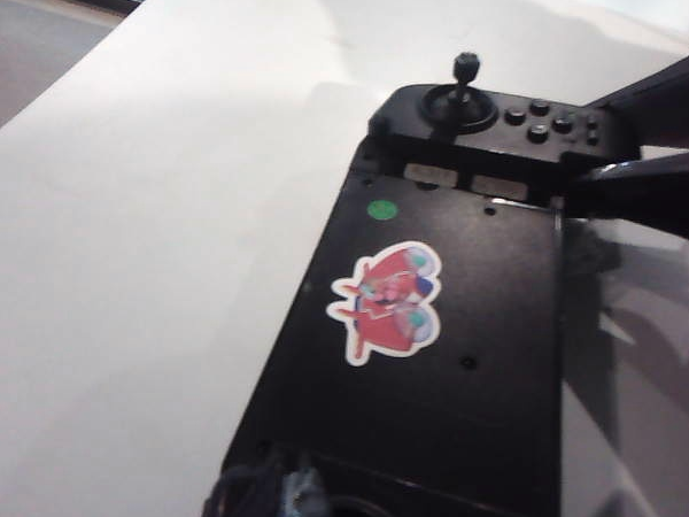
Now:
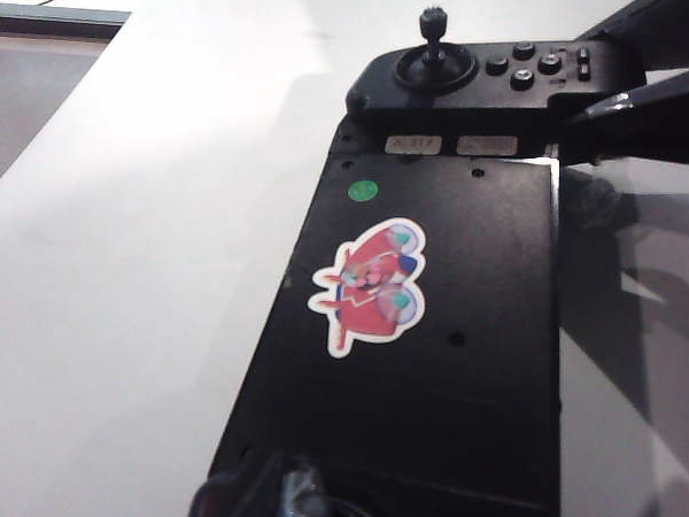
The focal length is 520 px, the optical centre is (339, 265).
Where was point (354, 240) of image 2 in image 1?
[373, 256]
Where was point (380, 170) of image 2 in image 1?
[399, 193]
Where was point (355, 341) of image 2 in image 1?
[372, 352]
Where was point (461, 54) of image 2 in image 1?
[482, 99]
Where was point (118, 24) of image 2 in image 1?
[139, 3]
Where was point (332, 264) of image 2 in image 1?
[351, 276]
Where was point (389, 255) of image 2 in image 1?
[407, 275]
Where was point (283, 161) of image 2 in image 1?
[298, 166]
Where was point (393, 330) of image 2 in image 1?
[409, 346]
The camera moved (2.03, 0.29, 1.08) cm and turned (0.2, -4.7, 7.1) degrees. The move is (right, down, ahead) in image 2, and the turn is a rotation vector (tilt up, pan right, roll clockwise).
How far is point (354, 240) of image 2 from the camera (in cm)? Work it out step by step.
Same point in image 1: (373, 256)
Lens distortion: small
Without the rotation = (373, 256) rotated by (-0.2, 4.7, -7.1) degrees = (415, 251)
Disparity in x = 415 - 354 = 61 px
Pixels from centre = 415 - 339 = 76 px
Depth = (focal length × move right - pixels from centre × move ahead) / disparity = (520 × 2.03 - 76 × 1.08) / 61 = (1055.6 - 82.08) / 61 = 973.52 / 61 = 16.0 cm
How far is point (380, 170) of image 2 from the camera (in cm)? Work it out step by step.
Same point in image 1: (399, 193)
Lens distortion: small
Without the rotation = (399, 193) rotated by (-0.2, 4.7, -7.1) degrees = (433, 184)
Disparity in x = 433 - 380 = 53 px
Pixels from centre = 433 - 339 = 94 px
Depth = (focal length × move right - pixels from centre × move ahead) / disparity = (520 × 2.03 - 94 × 1.08) / 53 = (1055.6 - 101.52) / 53 = 954.08 / 53 = 18.0 cm
